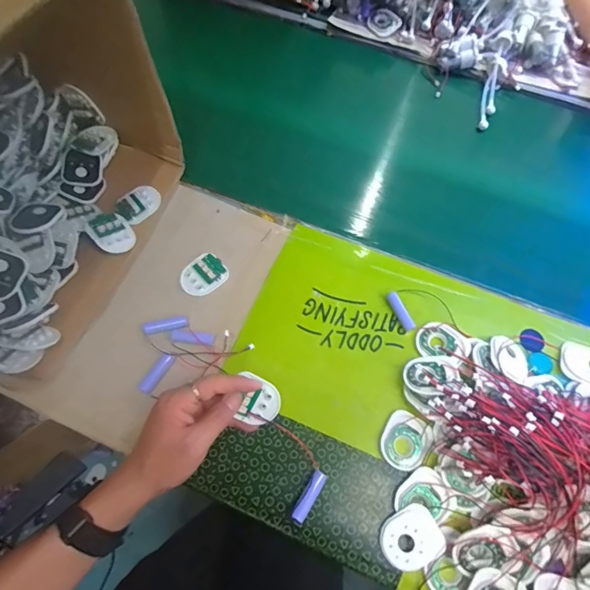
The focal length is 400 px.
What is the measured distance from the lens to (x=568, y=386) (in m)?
0.45

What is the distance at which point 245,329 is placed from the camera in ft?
1.59

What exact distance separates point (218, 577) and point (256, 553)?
0.168ft

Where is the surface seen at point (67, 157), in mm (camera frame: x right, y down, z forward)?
(-317, -191, 561)

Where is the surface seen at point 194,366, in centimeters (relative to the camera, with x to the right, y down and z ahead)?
(-11.4, 8.2, 45.9)

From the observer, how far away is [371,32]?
71.5cm

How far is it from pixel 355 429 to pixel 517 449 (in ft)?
0.51

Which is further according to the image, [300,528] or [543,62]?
[543,62]

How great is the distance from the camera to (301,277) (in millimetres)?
511

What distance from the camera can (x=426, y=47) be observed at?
0.70 metres

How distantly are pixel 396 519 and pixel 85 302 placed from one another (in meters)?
0.43

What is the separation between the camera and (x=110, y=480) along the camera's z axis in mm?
383

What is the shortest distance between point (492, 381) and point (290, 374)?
218 mm

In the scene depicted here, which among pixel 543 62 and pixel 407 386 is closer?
pixel 407 386

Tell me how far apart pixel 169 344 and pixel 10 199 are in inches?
10.17

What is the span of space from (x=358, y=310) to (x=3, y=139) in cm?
49.4

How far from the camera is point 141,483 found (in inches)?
14.44

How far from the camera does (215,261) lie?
0.52 meters

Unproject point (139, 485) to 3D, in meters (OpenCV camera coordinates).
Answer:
(-0.141, 0.174, 0.367)

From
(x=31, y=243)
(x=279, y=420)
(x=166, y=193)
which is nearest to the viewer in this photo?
(x=279, y=420)

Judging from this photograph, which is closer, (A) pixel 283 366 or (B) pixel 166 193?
(A) pixel 283 366

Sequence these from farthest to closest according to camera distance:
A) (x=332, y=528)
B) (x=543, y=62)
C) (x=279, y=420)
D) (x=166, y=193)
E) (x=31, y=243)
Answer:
(x=543, y=62)
(x=166, y=193)
(x=31, y=243)
(x=279, y=420)
(x=332, y=528)

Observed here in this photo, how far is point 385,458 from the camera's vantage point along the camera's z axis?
42.7 cm
